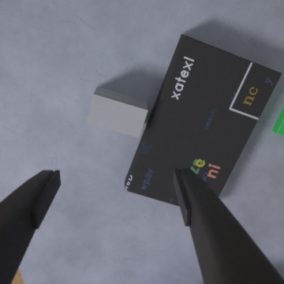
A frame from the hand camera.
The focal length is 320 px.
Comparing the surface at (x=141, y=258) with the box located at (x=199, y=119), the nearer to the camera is the box located at (x=199, y=119).
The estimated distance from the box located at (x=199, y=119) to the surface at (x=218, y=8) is 9.7 cm.
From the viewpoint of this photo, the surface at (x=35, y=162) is 32.0 cm away.
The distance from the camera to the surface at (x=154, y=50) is 28.4 cm.
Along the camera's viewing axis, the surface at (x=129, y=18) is 27.3 cm out.
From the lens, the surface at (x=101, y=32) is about 27.7 cm away.
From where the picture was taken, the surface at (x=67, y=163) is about 32.2 cm away.
